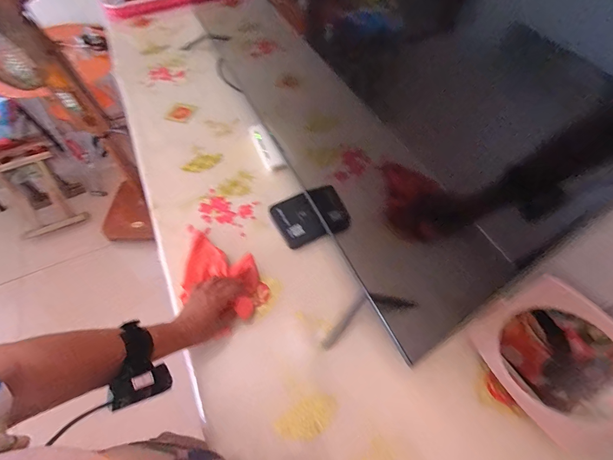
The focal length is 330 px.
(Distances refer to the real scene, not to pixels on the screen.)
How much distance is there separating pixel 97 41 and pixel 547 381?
2.00 meters

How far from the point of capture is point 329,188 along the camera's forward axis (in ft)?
2.28

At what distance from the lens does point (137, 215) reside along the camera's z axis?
1.54m

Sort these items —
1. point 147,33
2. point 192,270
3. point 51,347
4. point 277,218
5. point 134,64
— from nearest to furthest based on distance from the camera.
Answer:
1. point 51,347
2. point 192,270
3. point 277,218
4. point 134,64
5. point 147,33

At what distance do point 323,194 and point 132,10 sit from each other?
108.4cm

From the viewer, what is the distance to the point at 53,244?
1589 millimetres

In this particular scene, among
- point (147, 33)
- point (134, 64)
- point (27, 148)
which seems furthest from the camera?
point (27, 148)

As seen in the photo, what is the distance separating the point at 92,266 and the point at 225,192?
124.4 centimetres

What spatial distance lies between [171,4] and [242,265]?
1.18m

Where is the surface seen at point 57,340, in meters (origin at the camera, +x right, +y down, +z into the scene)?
(-0.280, 0.123, 0.365)

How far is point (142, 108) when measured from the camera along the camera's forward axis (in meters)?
0.96

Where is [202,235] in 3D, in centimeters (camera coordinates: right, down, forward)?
(-20.5, 1.1, 63.7)

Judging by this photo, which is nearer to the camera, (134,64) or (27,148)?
(134,64)

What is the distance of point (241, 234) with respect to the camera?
0.66 metres

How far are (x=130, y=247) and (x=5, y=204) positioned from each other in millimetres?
698

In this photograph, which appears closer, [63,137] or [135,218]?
[135,218]

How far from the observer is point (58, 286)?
1.57 metres

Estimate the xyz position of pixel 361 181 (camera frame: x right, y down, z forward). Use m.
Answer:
(0.126, -0.111, 0.742)

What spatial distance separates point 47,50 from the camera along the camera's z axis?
1.05 meters

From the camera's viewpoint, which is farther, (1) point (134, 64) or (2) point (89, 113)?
(2) point (89, 113)

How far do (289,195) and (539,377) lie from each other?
2.446 ft

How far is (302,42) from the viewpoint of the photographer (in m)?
1.11

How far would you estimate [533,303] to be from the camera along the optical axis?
0.45 metres
